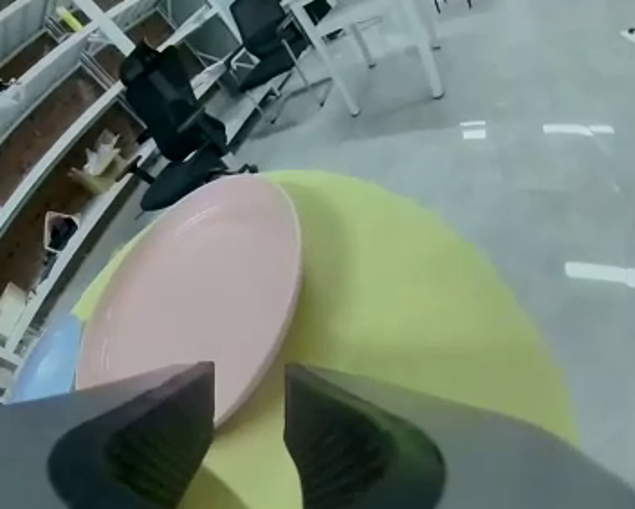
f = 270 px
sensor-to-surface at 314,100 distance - 195.5 cm
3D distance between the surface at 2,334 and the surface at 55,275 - 49.8 cm
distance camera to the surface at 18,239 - 120.3 cm
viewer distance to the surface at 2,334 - 85.9 cm
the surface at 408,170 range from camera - 117.4 cm
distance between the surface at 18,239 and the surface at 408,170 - 249.7 cm
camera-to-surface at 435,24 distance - 178.6 cm
